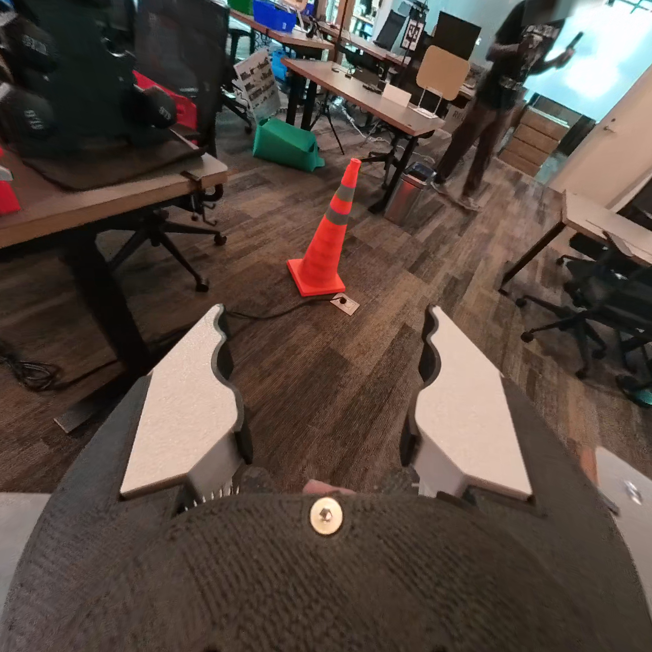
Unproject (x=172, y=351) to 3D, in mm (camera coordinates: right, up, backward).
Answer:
(-53, -9, -95)

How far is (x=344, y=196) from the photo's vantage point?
128.6 cm

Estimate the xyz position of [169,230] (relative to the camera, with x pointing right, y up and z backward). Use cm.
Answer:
(-80.1, 48.8, -139.8)

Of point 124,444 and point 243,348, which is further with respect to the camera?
point 243,348

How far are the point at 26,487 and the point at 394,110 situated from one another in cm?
281.7

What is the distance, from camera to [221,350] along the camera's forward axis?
98 millimetres

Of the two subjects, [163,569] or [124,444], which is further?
[124,444]

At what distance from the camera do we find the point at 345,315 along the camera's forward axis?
5.239 feet

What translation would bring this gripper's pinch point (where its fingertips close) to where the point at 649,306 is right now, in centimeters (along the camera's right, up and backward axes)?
(181.3, 9.5, -138.2)

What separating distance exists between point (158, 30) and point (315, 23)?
191.7 centimetres

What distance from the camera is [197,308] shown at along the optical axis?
4.444 feet

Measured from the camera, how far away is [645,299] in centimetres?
151.0

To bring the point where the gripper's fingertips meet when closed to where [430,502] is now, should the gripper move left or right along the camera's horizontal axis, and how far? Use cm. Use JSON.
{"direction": "right", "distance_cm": 2.0}

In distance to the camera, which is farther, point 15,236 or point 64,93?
point 64,93

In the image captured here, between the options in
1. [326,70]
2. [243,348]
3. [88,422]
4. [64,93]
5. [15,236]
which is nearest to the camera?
[15,236]

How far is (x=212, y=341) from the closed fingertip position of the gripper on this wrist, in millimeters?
70

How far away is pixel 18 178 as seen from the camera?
50.8cm

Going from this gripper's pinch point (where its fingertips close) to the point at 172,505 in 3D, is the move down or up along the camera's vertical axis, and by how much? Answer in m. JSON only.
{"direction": "down", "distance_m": 0.050}

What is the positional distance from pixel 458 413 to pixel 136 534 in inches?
2.99

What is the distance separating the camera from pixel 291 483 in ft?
3.32

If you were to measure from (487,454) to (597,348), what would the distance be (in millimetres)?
2824

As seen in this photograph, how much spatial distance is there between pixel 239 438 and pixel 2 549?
2.110 ft

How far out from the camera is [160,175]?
63.4 cm

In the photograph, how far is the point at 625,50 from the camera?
362.3 cm

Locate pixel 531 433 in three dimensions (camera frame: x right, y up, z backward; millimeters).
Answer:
(52, -27, -69)

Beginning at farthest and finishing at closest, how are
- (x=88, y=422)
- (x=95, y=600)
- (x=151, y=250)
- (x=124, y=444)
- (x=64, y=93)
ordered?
(x=151, y=250), (x=88, y=422), (x=64, y=93), (x=124, y=444), (x=95, y=600)

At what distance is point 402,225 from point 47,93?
233.0 cm
